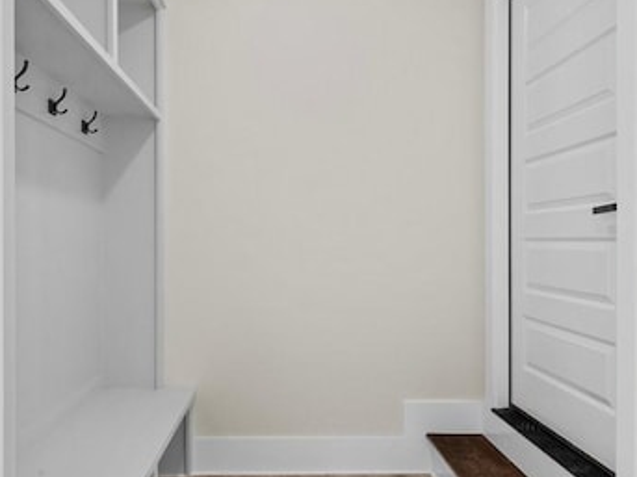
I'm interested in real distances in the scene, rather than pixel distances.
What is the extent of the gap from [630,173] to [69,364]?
2.00 metres

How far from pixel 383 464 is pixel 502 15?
6.82 ft

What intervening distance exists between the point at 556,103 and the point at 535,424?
1.25m

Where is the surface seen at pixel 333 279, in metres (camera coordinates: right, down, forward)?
(0.07, 0.19, 3.15)

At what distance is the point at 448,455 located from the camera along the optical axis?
9.27 ft

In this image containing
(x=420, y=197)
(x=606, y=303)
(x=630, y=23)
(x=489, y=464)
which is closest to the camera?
(x=630, y=23)

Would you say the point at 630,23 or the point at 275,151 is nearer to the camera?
the point at 630,23

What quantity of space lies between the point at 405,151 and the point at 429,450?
137 centimetres

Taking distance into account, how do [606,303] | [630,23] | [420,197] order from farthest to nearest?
[420,197]
[606,303]
[630,23]

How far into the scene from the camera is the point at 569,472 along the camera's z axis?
2197 mm

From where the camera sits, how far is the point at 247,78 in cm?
313

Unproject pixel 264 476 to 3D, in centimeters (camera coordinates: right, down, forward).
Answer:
(-24, 107, 306)

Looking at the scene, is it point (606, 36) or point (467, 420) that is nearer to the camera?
point (606, 36)

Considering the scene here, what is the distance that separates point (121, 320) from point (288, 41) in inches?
57.6

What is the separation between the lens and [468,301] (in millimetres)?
3185

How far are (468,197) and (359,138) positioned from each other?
572mm

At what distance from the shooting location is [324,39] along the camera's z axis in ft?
10.3

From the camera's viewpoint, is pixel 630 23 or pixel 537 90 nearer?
pixel 630 23

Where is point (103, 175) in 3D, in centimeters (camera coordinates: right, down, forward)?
(-95, -28, 300)

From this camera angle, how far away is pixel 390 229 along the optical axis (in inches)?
125

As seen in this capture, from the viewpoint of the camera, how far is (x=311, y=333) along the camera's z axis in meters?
3.14

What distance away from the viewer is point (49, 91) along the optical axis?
231cm

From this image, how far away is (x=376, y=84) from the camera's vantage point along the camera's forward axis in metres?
3.17
